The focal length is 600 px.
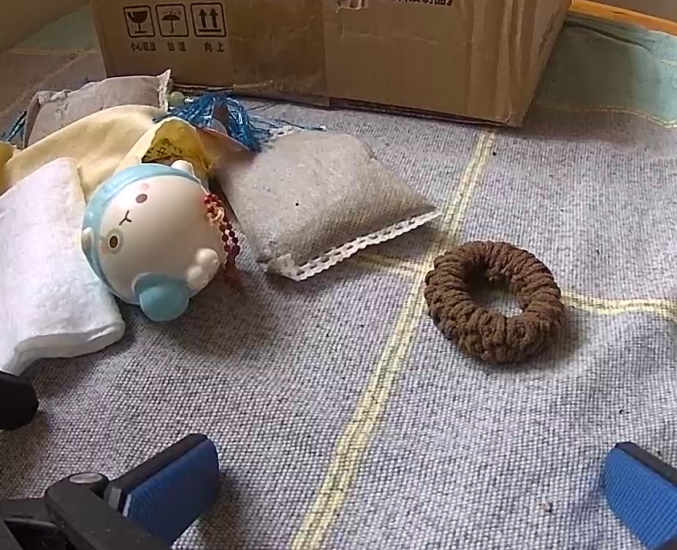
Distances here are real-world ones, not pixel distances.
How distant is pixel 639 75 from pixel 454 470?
0.989 ft

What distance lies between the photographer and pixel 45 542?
0.265 ft

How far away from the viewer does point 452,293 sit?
0.576 ft

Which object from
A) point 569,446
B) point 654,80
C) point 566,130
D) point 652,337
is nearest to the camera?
point 569,446

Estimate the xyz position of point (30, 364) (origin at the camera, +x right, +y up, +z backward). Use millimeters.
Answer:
(-103, -28, -179)

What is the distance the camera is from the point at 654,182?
0.237 meters

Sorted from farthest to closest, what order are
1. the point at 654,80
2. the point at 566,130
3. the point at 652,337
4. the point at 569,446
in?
the point at 654,80 → the point at 566,130 → the point at 652,337 → the point at 569,446

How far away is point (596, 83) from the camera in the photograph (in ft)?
1.028

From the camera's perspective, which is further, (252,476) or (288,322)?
(288,322)

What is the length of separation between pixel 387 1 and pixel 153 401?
19.1 centimetres

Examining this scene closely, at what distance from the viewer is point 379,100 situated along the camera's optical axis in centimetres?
28.3

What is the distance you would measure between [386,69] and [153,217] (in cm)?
14.8

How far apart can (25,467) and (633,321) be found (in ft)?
0.631

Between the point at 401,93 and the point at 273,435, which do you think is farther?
the point at 401,93

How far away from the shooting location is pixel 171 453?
0.119 meters

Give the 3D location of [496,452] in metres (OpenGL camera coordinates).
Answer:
(0.040, -0.045, -0.145)

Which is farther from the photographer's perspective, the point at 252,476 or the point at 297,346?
the point at 297,346

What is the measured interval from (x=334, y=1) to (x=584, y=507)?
0.230 m

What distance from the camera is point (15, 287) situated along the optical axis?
7.45 inches

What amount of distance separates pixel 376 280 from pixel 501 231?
54mm

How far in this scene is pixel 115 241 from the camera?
0.171 m

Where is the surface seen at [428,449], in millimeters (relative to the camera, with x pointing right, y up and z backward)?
(23, -46, -151)

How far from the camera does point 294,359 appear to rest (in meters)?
0.179
